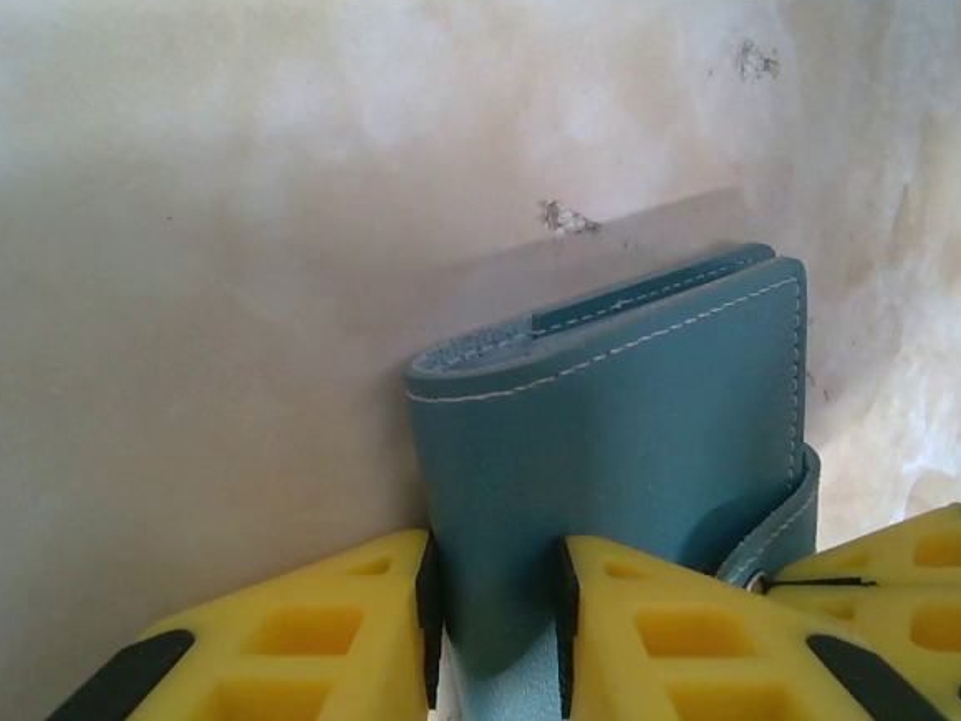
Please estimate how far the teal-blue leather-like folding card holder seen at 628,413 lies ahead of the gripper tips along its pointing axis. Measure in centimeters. Looks like 0.8 centimeters.
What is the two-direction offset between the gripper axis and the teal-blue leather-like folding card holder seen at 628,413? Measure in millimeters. Move 18 millimeters right and 21 millimeters up.
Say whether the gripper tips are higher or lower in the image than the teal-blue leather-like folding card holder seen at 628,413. In the image, the gripper tips appear lower than the teal-blue leather-like folding card holder seen at 628,413.
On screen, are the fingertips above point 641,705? Yes.
